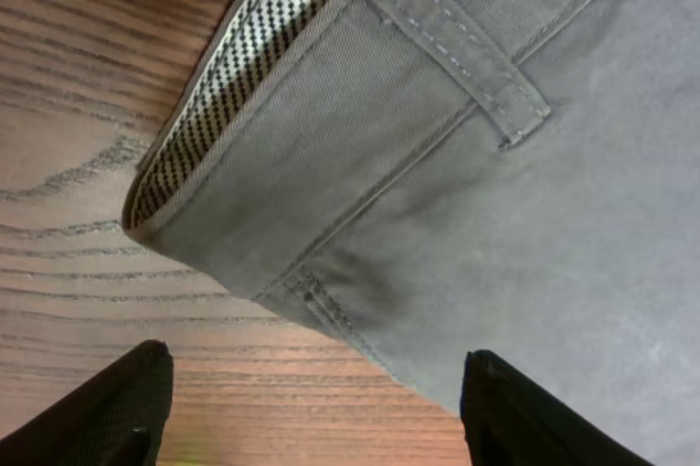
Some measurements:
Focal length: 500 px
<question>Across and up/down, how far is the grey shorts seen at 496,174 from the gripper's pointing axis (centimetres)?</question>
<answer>right: 4.5 cm, up: 2.1 cm</answer>
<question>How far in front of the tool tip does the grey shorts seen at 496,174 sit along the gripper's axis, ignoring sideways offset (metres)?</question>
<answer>~0.044 m</answer>
